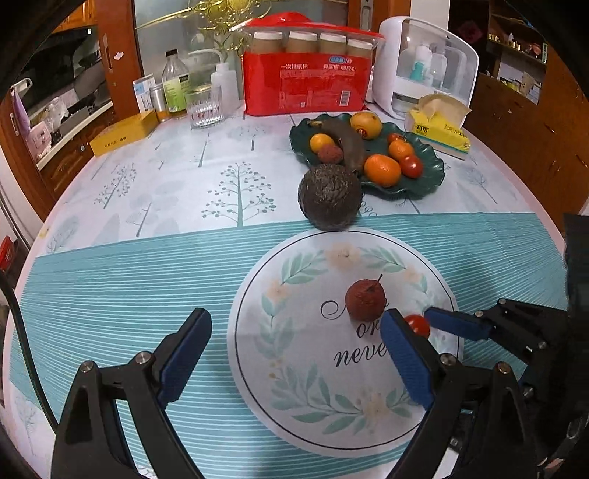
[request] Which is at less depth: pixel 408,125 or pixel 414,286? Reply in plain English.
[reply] The nearer one is pixel 414,286.
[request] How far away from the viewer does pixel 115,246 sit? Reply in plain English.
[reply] The depth is 211 millimeters.
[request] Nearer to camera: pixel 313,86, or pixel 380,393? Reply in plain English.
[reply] It looks like pixel 380,393 is nearer.
